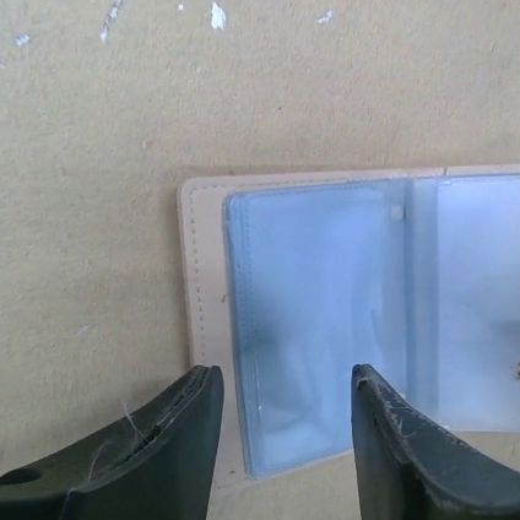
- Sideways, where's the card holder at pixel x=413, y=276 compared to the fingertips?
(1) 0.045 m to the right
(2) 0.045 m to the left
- (1)
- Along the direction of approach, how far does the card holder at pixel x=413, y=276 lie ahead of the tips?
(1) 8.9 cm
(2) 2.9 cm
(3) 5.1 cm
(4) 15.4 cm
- (3)
